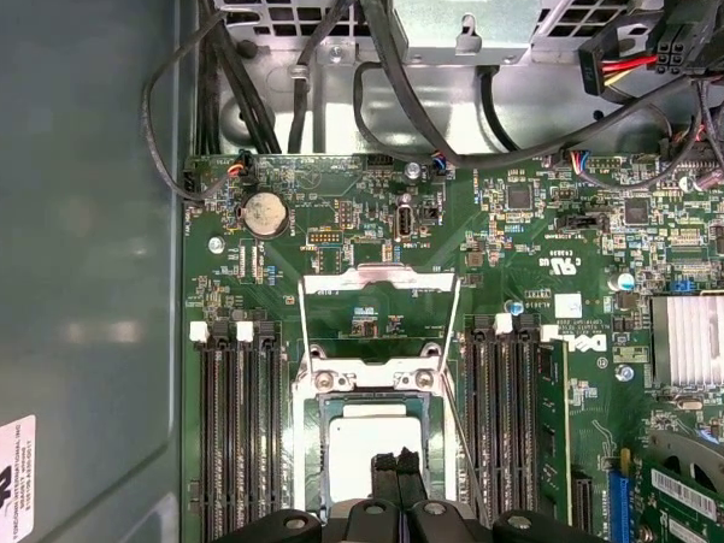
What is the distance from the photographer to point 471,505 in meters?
0.221

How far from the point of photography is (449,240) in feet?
0.757

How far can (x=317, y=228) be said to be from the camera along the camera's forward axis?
22.9cm

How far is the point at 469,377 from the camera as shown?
0.225m

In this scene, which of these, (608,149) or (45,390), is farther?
(608,149)

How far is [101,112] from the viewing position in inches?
6.26

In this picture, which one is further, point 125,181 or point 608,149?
point 608,149

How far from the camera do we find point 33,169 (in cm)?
12.3

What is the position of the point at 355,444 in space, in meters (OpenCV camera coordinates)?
(-0.003, 0.078, 0.215)

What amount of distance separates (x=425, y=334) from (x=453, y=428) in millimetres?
46

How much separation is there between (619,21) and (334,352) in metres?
0.205

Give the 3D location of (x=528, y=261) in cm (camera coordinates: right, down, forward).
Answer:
(8.0, -0.5, 23.1)

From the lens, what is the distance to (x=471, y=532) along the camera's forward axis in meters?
0.093

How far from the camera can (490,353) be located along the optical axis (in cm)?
22.4

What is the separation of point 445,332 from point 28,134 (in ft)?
0.575

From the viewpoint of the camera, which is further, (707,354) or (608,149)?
(608,149)

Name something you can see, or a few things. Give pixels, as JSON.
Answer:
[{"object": "cpu cover", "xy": [378, 281]}]

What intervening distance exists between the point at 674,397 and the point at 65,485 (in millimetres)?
253
